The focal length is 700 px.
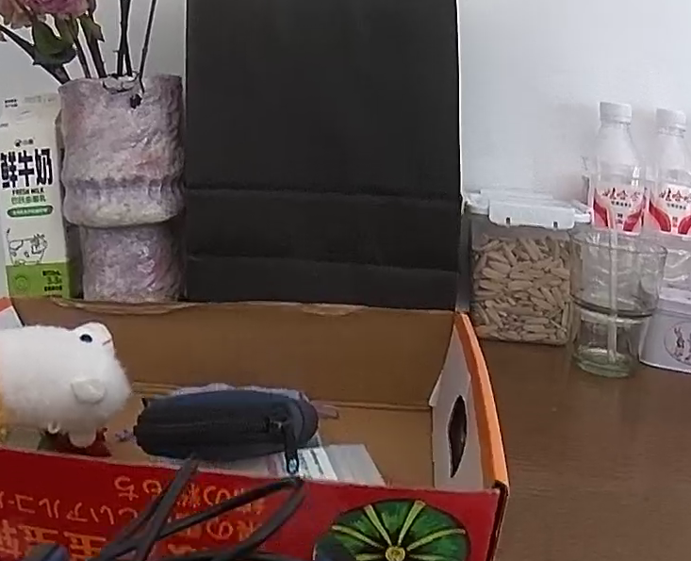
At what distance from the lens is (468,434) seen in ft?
1.082

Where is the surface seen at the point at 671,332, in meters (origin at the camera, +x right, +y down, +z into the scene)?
(0.296, 0.035, 0.583)

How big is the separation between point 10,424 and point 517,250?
0.446 meters

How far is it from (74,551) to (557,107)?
60.9 centimetres

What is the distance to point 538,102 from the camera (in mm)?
684

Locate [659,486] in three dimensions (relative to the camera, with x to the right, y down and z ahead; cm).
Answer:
(19.9, 11.6, 38.9)

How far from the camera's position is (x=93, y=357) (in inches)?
13.46

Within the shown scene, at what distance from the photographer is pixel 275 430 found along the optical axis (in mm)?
285

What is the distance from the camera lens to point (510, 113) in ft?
2.268

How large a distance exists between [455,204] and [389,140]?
0.079 metres

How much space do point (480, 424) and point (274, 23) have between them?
1.463ft

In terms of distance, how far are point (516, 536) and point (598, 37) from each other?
0.527 m

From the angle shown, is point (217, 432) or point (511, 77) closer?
point (217, 432)

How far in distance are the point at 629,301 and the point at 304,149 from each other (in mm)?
310

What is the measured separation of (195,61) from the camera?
0.626 metres

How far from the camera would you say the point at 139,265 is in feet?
2.246

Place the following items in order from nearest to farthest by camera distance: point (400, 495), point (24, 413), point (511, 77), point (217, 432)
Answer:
point (400, 495) → point (217, 432) → point (24, 413) → point (511, 77)

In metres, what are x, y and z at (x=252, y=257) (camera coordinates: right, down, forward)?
(-0.086, -0.021, 0.650)

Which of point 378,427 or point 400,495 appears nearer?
point 400,495

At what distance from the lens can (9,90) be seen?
0.762 metres

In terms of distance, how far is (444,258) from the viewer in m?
0.619

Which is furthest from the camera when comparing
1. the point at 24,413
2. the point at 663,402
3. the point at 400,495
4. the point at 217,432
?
the point at 663,402
